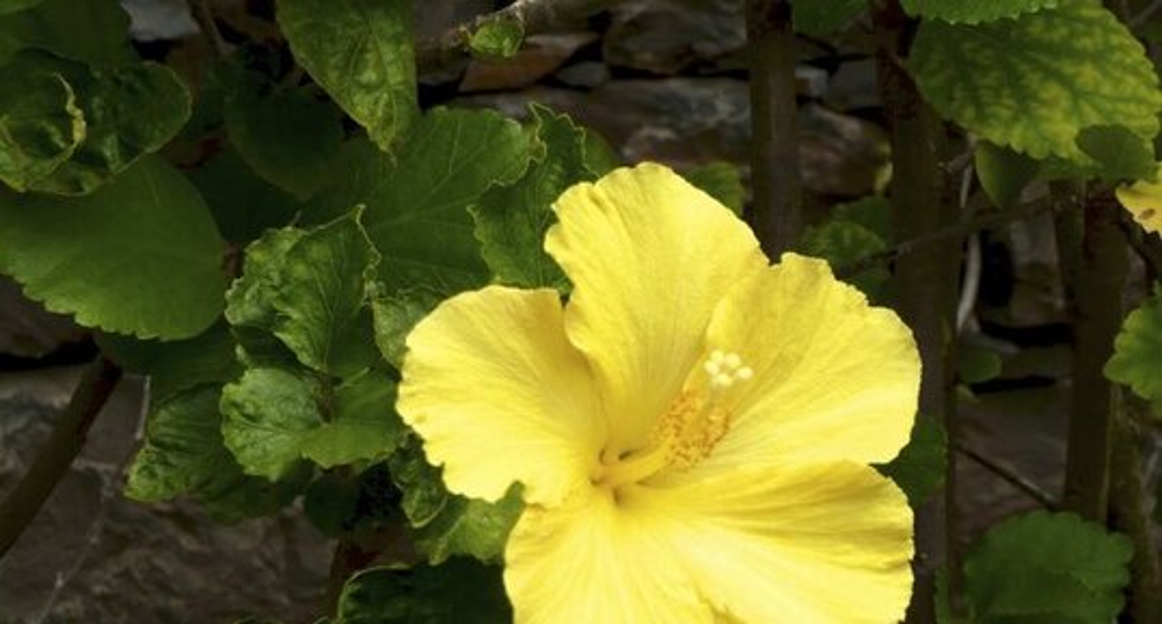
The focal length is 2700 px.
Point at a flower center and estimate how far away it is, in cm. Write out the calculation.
Pixel: (683, 426)
Opposite edges: (607, 486), (746, 365)
Span in the image = √((746 − 607)² + (486 − 365)²) = 184 px
Real span ≈ 4.8 cm
Distance from the camera = focal length × real span / span in the image = 2700 × 4.8 / 184 = 70.4 cm
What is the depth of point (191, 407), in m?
0.723
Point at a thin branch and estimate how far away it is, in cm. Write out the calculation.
Pixel: (944, 236)
Opposite edges: (836, 273), (1048, 204)
Span in the image = √((1048 − 836)² + (273 − 204)²) = 223 px
Real span ≈ 7.4 cm
Distance from the camera = focal length × real span / span in the image = 2700 × 7.4 / 223 = 89.6 cm
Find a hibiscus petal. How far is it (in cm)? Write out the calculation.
Pixel: (644, 286)
Opposite edges: (629, 450), (655, 165)
Span in the image = √((655 − 629)² + (450 − 165)²) = 286 px
Real span ≈ 7.4 cm
Distance from the camera = focal length × real span / span in the image = 2700 × 7.4 / 286 = 69.9 cm
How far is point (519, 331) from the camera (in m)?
0.670
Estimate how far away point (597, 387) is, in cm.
69.1
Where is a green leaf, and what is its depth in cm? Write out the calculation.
Pixel: (430, 195)
Opposite edges: (381, 277), (497, 115)
Span in the image = √((497 − 381)² + (277 − 115)²) = 199 px
Real span ≈ 5.8 cm
Distance from the camera = focal length × real span / span in the image = 2700 × 5.8 / 199 = 78.7 cm
